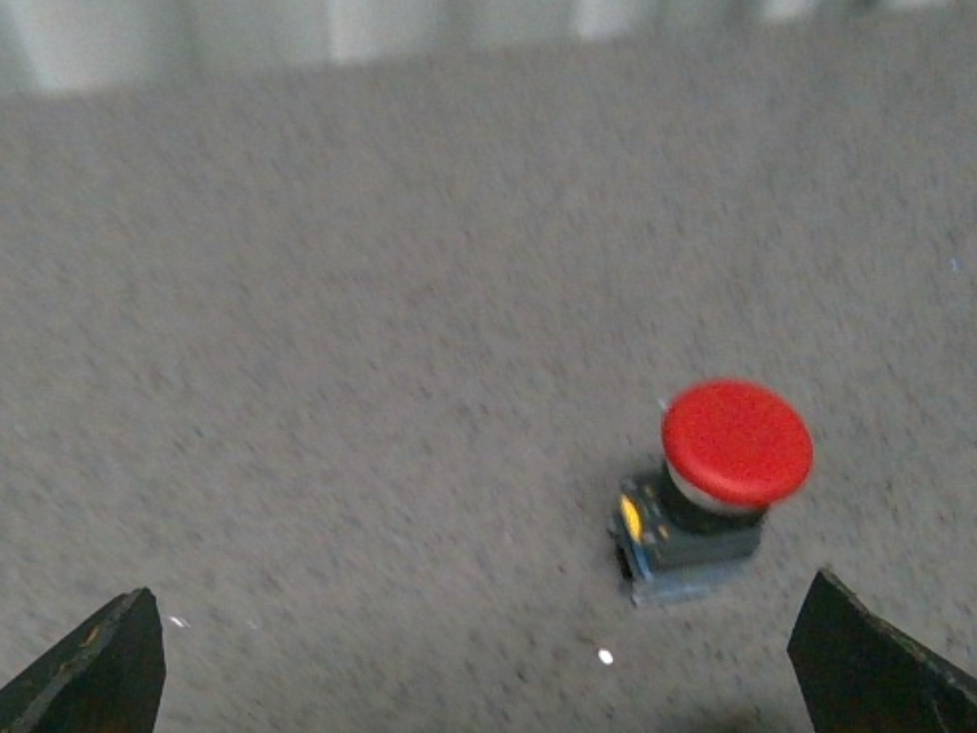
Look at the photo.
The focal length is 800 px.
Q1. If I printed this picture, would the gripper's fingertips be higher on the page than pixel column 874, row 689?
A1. yes

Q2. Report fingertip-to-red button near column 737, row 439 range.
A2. approximately 13.0cm

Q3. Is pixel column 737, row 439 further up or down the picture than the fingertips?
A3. up

